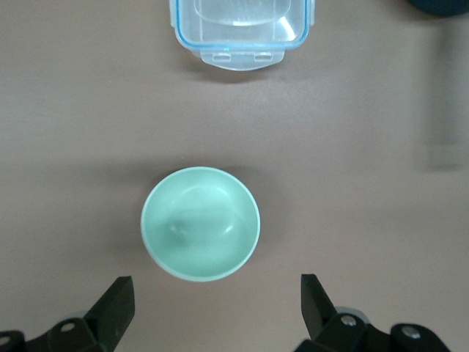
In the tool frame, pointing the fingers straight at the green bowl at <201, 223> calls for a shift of 3.2 centimetres to the left and 2.0 centimetres down.
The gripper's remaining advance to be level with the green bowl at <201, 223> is 19.2 centimetres.
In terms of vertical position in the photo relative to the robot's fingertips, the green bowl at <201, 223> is further up.
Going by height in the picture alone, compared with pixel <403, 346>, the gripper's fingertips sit higher.
